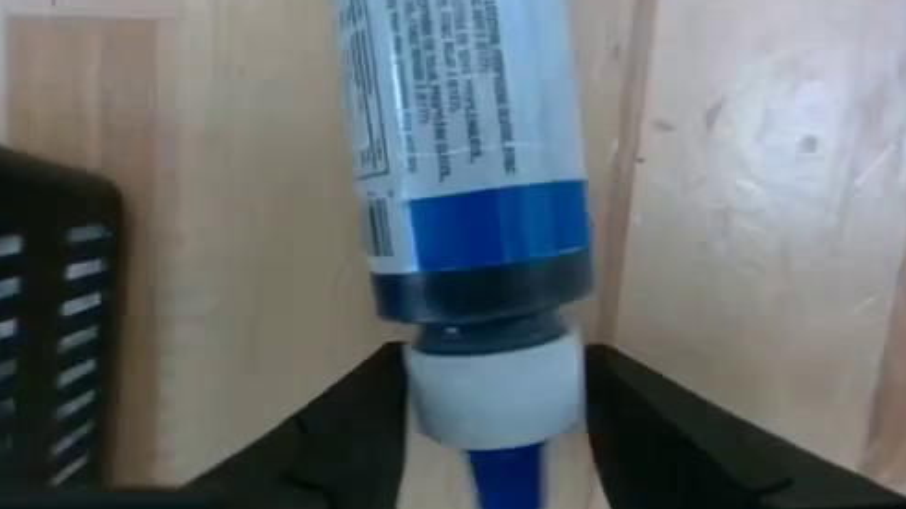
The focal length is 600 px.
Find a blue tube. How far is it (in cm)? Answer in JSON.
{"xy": [462, 152], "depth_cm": 8.1}
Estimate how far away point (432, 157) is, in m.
0.082
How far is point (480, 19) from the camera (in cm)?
7.9
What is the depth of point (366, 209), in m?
0.090
